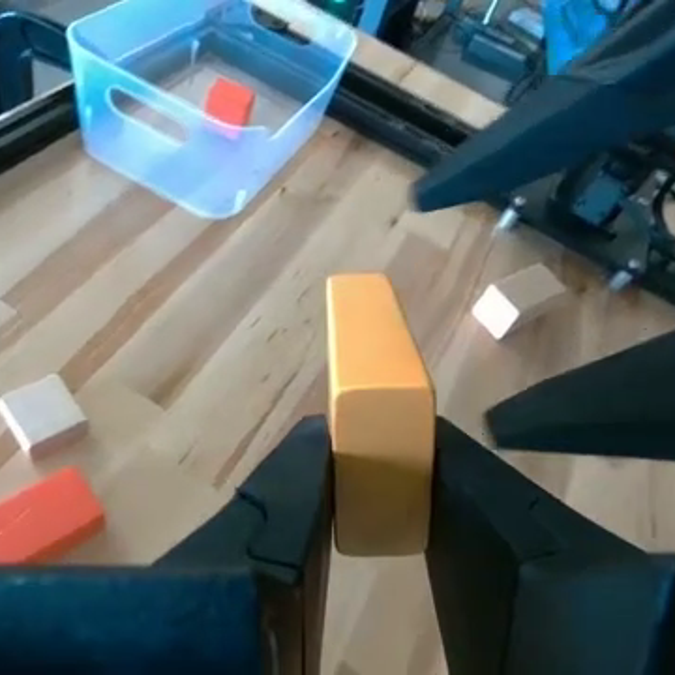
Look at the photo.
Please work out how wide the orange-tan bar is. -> ~16 mm
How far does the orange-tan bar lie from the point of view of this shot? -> ~88 mm
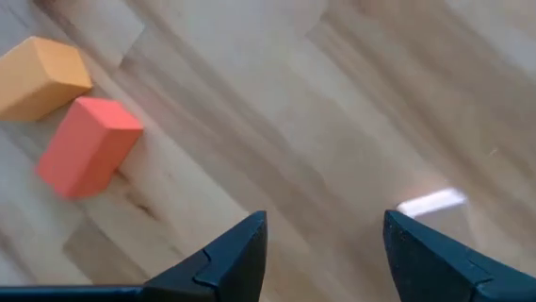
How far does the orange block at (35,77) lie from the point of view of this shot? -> ~185 mm
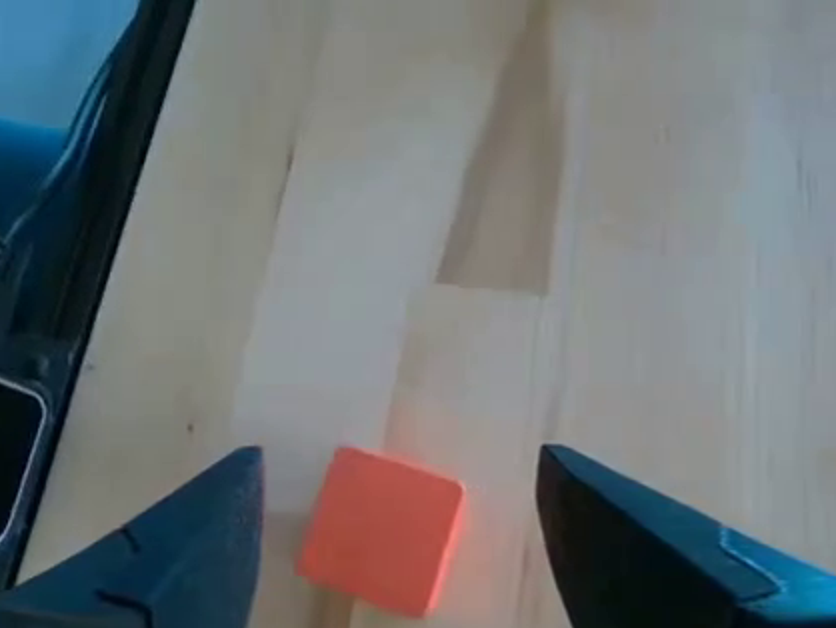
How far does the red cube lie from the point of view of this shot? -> ~136 mm
